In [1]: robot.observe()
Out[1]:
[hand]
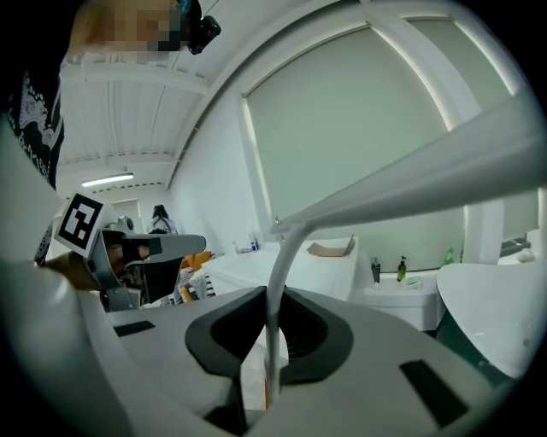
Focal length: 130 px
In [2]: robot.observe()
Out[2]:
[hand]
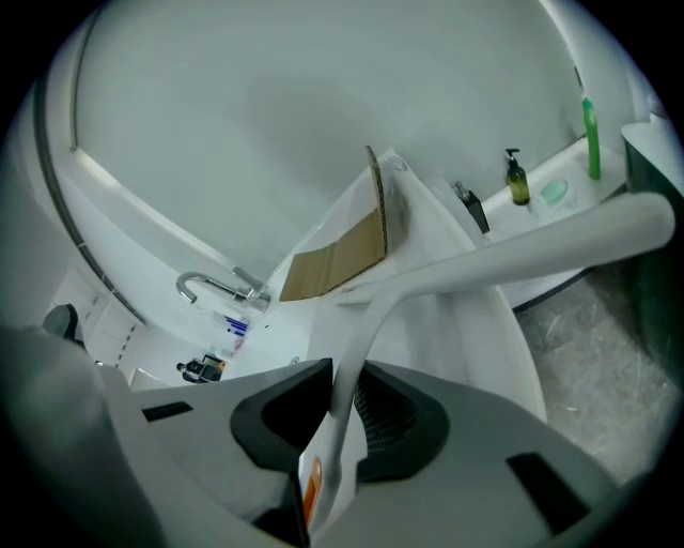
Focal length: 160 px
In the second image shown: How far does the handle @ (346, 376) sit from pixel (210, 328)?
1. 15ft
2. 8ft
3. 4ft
3

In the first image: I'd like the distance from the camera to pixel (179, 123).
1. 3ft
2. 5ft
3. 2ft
2

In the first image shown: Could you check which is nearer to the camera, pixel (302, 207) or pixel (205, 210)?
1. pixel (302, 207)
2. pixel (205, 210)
1

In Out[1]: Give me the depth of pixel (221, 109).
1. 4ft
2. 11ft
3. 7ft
1

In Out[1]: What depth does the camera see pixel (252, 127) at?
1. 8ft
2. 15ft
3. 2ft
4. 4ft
4

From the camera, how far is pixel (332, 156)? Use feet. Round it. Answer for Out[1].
3ft.

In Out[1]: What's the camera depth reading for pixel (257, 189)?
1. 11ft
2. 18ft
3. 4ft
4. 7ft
3

